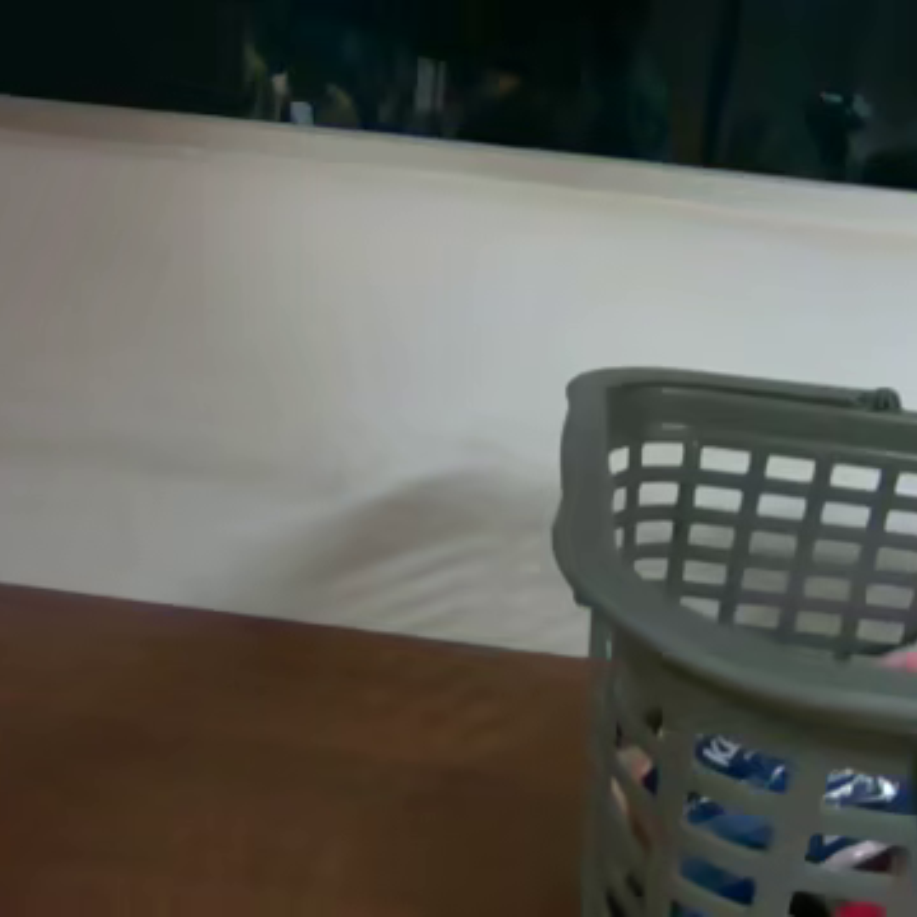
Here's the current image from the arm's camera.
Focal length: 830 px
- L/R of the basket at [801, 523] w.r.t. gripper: right
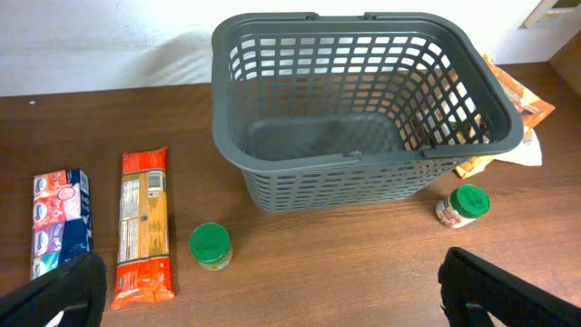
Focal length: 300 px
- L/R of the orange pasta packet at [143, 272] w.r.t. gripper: left
